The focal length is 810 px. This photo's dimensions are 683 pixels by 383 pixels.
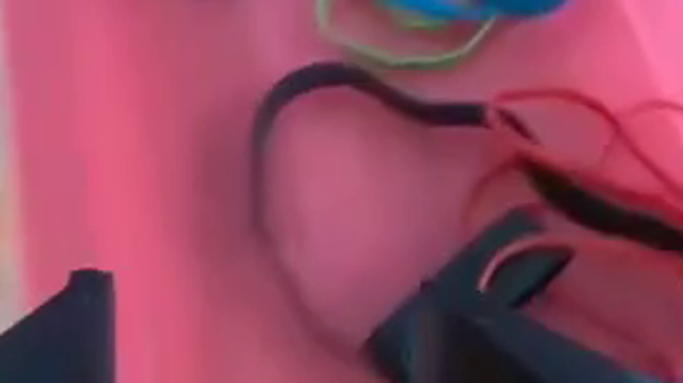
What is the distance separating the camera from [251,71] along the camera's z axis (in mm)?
263

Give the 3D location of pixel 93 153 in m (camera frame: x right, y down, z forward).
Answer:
(-0.081, -0.012, 0.256)

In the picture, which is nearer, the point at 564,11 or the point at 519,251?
the point at 519,251

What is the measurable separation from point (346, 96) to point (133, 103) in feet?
0.228

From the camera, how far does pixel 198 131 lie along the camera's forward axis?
25.7 centimetres

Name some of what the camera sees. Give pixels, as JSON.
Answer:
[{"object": "black band", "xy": [344, 173]}]

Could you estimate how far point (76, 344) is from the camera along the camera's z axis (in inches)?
3.20

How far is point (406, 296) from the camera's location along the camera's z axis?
0.238 metres

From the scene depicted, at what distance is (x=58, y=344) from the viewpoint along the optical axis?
80 millimetres

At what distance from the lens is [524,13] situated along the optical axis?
0.256m

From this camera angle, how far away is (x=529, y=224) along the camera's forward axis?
0.757 ft

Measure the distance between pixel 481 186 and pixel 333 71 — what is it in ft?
0.185

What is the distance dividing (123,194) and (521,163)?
0.394ft

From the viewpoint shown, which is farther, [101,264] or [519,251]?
[101,264]

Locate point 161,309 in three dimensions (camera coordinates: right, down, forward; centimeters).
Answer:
(-5.4, 3.5, 24.0)

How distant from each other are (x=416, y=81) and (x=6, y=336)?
193mm

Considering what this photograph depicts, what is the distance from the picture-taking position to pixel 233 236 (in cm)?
24.6

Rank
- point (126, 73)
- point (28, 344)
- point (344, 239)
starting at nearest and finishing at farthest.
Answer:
point (28, 344)
point (344, 239)
point (126, 73)
